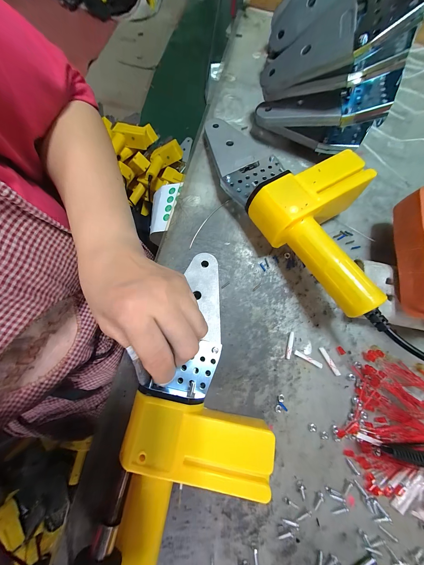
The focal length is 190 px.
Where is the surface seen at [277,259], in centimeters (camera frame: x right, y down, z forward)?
(7.7, -2.7, 22.8)

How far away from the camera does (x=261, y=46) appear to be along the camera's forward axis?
297 millimetres

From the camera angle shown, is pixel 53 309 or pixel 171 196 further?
pixel 171 196

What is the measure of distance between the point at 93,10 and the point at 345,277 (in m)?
2.25

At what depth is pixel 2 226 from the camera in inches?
5.50

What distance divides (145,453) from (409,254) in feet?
0.93

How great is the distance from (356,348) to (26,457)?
1.14 m

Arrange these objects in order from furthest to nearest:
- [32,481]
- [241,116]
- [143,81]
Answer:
[143,81], [32,481], [241,116]

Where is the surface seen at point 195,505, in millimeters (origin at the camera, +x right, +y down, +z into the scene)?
(-15, 204, 178)

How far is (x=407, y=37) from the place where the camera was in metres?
0.16

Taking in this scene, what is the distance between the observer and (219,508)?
0.18m

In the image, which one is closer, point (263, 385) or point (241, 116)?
point (263, 385)

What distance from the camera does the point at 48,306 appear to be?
17.6 cm

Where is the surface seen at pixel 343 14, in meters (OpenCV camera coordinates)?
(0.122, -0.249, 0.180)

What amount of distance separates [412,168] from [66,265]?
1.426 feet

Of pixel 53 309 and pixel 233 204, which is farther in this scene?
pixel 233 204

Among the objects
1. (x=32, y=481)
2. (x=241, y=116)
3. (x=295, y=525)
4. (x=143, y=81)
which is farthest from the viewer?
(x=143, y=81)

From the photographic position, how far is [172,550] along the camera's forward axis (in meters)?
0.17

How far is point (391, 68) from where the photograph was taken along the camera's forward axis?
18.2 centimetres

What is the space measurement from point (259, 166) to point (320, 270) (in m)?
0.14

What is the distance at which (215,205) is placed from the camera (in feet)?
0.79

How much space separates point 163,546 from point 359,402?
0.22 m

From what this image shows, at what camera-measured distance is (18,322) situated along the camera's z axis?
0.517 feet
